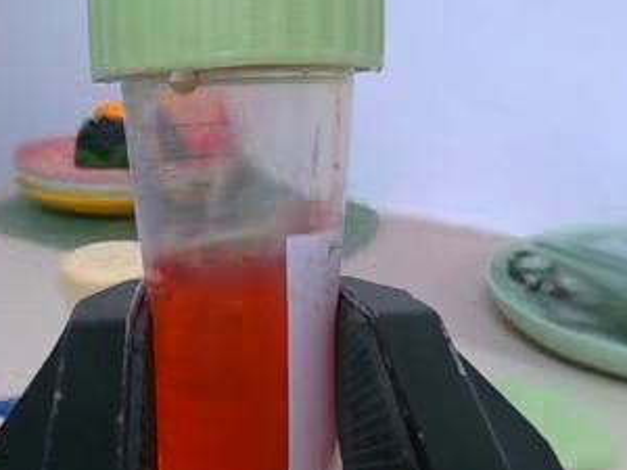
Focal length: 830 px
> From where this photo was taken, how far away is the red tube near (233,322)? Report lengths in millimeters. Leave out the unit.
92
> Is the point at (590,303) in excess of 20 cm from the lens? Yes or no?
Yes
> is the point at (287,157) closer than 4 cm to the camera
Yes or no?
No
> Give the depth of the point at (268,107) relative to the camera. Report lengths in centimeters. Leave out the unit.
8.8
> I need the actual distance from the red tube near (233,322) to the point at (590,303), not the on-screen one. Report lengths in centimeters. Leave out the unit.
39.6
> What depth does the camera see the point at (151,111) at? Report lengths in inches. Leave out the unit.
3.5
